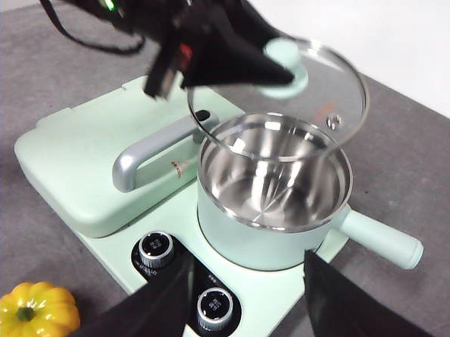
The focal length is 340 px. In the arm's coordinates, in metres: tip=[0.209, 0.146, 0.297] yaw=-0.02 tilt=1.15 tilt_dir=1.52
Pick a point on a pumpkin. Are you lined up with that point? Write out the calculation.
Pumpkin: pixel (36, 316)
Where the gripper would land if lowered vertically: below the picture
Gap right in the picture ≈ -0.175 m
Gap up in the picture ≈ 0.065 m
Picture right, in the arm's axes = (cos(yaw), sin(yaw)) = (cos(-0.02), sin(-0.02)) = (1.000, -0.020)
Picture up, in the arm's axes = (-sin(yaw), cos(yaw)) = (0.020, 1.000)
Move = gap right × picture right + gap up × picture up = -0.175 × (1.000, -0.020) + 0.065 × (0.020, 1.000) = (-0.174, 0.069) m
Target = tip + move = (0.209, 0.146) + (-0.174, 0.069) = (0.035, 0.215) m
Length of the move = √((-0.174)² + 0.069²) = 0.187 m
Lined up (within 0.02 m)? 0.187 ≥ 0.02, so no
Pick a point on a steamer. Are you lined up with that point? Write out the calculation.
Steamer: pixel (264, 200)
Where the gripper would land if lowered vertically: below the picture
Gap right in the picture ≈ 0.031 m
Gap up in the picture ≈ 0.183 m
Picture right, in the arm's axes = (cos(yaw), sin(yaw)) = (cos(-0.02), sin(-0.02)) = (1.000, -0.020)
Picture up, in the arm's axes = (-sin(yaw), cos(yaw)) = (0.020, 1.000)
Move = gap right × picture right + gap up × picture up = 0.031 × (1.000, -0.020) + 0.183 × (0.020, 1.000) = (0.035, 0.182) m
Target = tip + move = (0.209, 0.146) + (0.035, 0.182) = (0.244, 0.328) m
Length of the move = √(0.035² + 0.182²) = 0.185 m
Lined up (within 0.02 m)? 0.185 ≥ 0.02, so no
